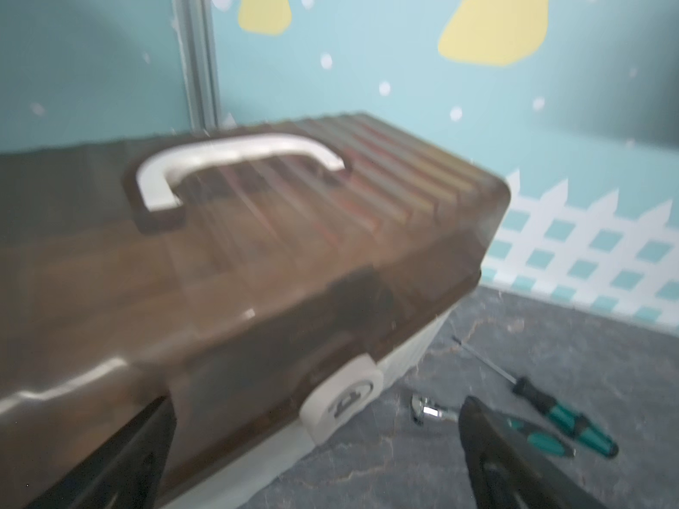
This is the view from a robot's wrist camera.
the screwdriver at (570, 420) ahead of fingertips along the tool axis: 12.0 centimetres
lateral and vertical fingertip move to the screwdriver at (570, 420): right 25.2 centimetres; down 18.0 centimetres
